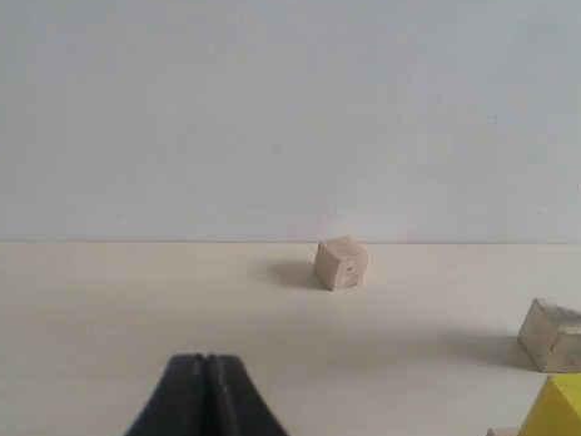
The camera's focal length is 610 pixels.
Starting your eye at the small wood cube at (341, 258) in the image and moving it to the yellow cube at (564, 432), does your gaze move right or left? Right
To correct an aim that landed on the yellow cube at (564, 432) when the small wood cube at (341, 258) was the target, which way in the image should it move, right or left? Left
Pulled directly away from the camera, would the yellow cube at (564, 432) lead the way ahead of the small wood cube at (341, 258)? No
